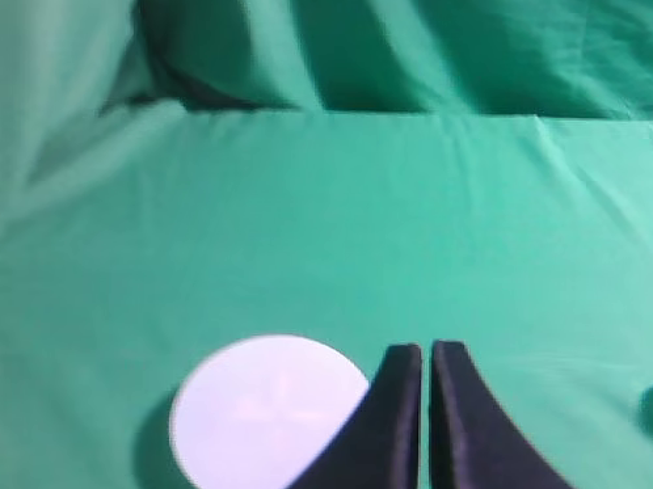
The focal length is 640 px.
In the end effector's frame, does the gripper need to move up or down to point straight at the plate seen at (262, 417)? down
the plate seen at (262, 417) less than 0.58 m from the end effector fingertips yes
